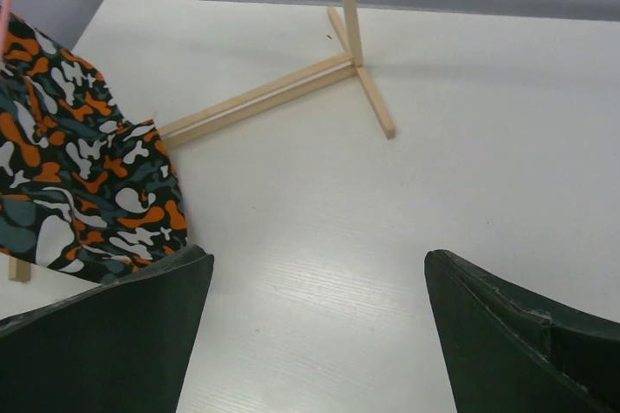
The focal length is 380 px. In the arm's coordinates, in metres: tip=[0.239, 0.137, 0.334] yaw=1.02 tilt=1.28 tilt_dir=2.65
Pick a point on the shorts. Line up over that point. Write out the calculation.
Shorts: at (52, 174)
Where the gripper would land: (374, 329)
Error right in the picture ≈ -0.316 m
Error up in the picture ≈ 0.139 m
Picture right, in the arm's axes = (cos(yaw), sin(yaw)) = (cos(1.02), sin(1.02)) = (0.523, 0.852)
Picture up, in the arm's axes = (-sin(yaw), cos(yaw)) = (-0.852, 0.523)
Move = error right × picture right + error up × picture up = -0.316 × (0.523, 0.852) + 0.139 × (-0.852, 0.523) = (-0.284, -0.197) m
New position = tip + move = (0.239, 0.137) + (-0.284, -0.197) = (-0.045, -0.060) m
Distance to move = √((-0.284)² + (-0.197)²) = 0.346 m
Lined up before moving (within 0.02 m)? 0.346 ≥ 0.02, so no
